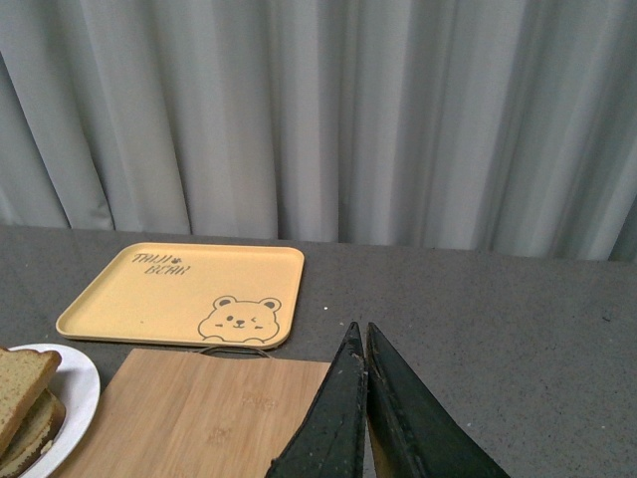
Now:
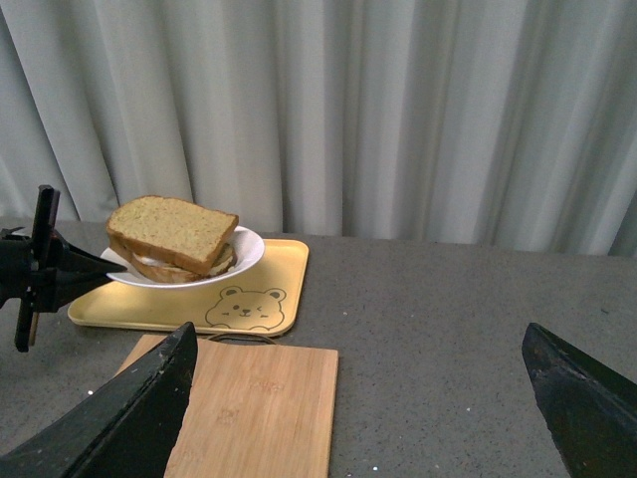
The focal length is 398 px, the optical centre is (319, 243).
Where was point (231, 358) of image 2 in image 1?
[223, 372]
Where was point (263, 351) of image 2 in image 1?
[256, 364]
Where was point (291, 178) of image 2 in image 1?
[285, 184]
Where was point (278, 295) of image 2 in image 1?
[273, 305]
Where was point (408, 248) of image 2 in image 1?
[406, 254]
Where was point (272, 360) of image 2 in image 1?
[265, 375]
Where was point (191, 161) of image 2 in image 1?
[184, 167]
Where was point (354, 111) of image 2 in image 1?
[350, 115]
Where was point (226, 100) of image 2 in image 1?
[218, 105]
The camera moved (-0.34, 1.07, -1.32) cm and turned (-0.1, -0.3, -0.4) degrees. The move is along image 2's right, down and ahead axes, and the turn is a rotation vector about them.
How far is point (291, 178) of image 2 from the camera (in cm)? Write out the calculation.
Same point in image 1: (285, 184)
Lens distortion: small
With the camera's turn undone = (285, 184) rotated by (0.1, 0.3, 0.4) degrees = (288, 183)
Disparity in y = 183 - 178 = 5 px, too small to triangulate
Depth by eye ~ 69.6 cm
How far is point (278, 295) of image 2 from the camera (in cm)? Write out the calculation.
Same point in image 1: (273, 305)
Lens distortion: small
With the camera's turn undone = (273, 305) rotated by (0.1, 0.3, 0.4) degrees = (275, 304)
Disparity in y = 304 - 295 = 9 px, too small to triangulate
Depth by eye ~ 55.9 cm
